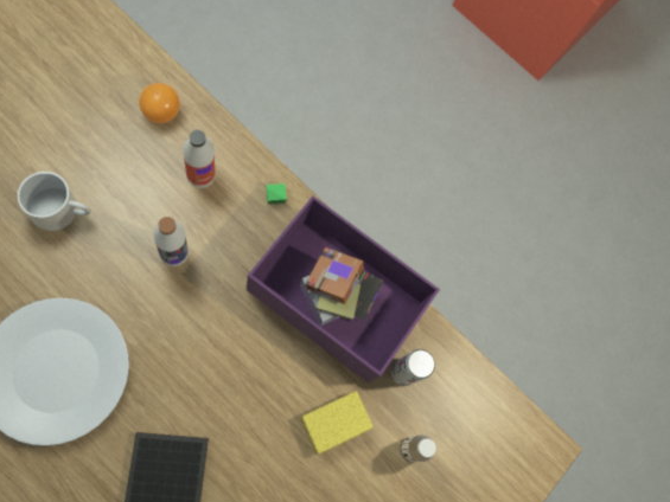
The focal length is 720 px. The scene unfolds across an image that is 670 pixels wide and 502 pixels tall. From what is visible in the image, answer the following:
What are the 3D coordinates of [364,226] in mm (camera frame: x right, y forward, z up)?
(93, 2247, 77)

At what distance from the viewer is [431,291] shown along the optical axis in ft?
4.528

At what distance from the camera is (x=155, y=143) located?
1.483m

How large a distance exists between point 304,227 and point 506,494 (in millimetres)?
646

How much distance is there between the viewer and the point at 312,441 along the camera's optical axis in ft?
4.384

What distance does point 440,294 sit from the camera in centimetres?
222.1

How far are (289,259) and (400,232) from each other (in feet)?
2.830

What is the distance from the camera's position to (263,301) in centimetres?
140.4

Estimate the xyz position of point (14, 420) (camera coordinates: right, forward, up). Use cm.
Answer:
(-56.4, 128.8, -29.9)

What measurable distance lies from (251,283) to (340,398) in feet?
0.892

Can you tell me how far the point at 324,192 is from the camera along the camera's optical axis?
2.260m

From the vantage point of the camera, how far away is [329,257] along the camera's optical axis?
4.496ft

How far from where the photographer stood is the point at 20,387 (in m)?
1.314

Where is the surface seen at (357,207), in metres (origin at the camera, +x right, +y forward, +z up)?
(0.071, 2.261, 0.137)

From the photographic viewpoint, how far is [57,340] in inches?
52.95

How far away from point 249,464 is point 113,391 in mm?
282
